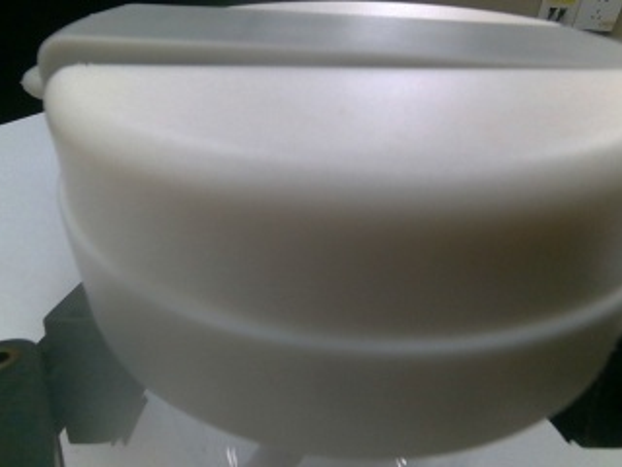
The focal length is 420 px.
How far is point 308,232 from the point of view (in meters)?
0.051

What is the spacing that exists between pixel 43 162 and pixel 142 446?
266mm

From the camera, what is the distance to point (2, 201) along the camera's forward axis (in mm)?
273

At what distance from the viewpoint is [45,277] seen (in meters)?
0.214

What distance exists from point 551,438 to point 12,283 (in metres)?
0.251

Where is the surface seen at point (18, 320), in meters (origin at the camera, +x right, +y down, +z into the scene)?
(-0.137, 0.041, 0.189)

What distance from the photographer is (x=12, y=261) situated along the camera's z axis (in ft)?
0.731

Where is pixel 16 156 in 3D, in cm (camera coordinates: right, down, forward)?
(-24.0, -6.3, 32.9)

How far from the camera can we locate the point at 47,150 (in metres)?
0.338

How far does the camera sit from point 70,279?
214mm

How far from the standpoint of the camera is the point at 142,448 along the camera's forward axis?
145mm

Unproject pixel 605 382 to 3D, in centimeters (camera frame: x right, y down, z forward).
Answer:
(5.2, 2.6, 7.8)

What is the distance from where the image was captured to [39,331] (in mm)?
184

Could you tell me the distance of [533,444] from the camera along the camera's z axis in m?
0.154
